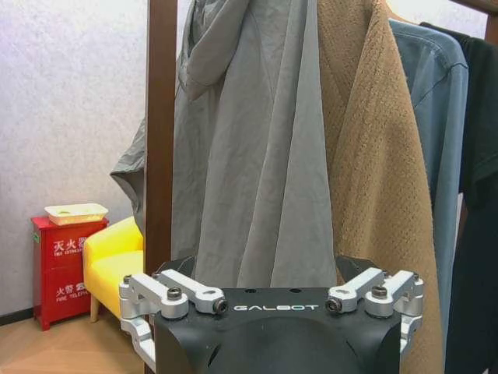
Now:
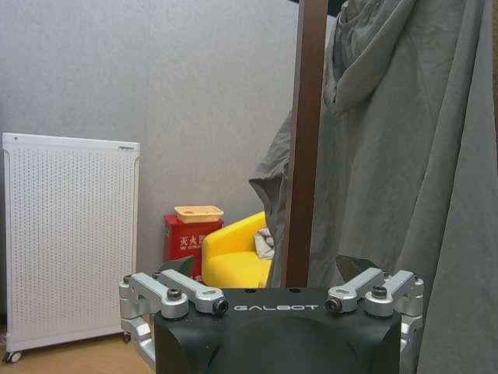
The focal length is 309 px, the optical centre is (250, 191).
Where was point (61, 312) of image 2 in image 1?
out of view
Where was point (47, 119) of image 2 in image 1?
out of view
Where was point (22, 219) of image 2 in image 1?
out of view
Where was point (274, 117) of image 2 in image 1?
hidden
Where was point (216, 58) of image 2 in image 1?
[91, 36]
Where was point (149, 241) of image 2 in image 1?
[12, 250]
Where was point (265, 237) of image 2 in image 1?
hidden
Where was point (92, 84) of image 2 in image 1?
out of view
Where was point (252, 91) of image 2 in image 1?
[136, 77]
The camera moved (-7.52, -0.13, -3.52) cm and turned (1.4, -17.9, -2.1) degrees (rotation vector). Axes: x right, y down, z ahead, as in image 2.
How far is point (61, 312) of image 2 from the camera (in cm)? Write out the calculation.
Match in image 1: out of view, so can't triangulate
Estimated depth: about 139.5 cm
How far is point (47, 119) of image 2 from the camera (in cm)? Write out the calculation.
Match in image 1: out of view, so can't triangulate
Estimated depth: about 164.1 cm
